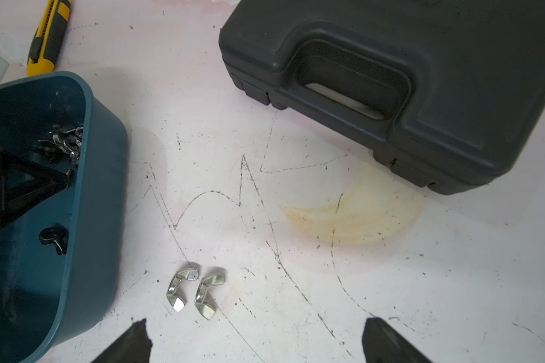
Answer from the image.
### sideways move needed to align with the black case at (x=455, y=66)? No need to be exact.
Right by 130 mm.

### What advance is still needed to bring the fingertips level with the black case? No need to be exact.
110 mm.

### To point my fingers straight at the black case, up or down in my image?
Up.

